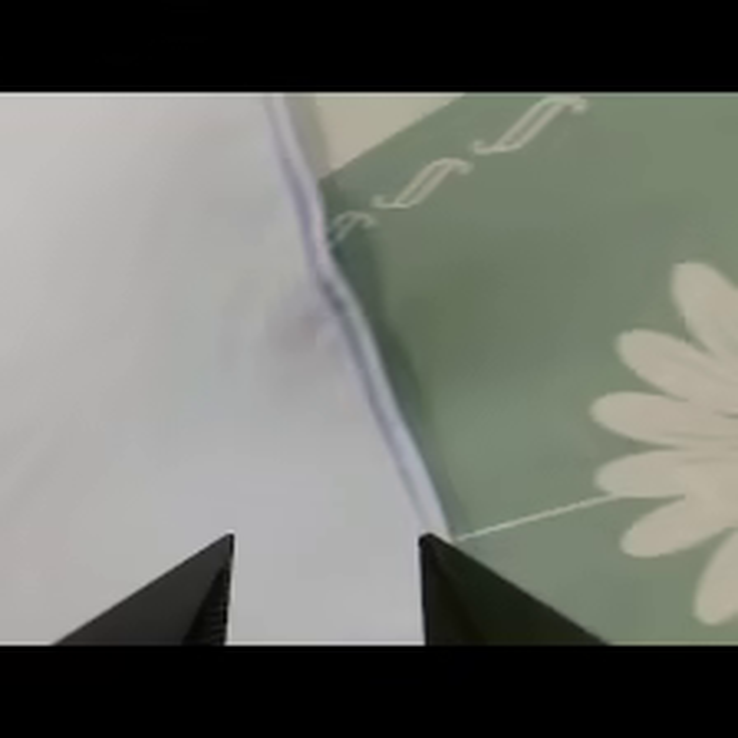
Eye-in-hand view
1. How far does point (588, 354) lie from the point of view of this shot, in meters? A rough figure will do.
0.23m
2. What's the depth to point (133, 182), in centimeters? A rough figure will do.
31cm
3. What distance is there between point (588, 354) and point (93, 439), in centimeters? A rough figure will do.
23cm
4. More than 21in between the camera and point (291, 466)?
No
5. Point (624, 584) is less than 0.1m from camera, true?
No
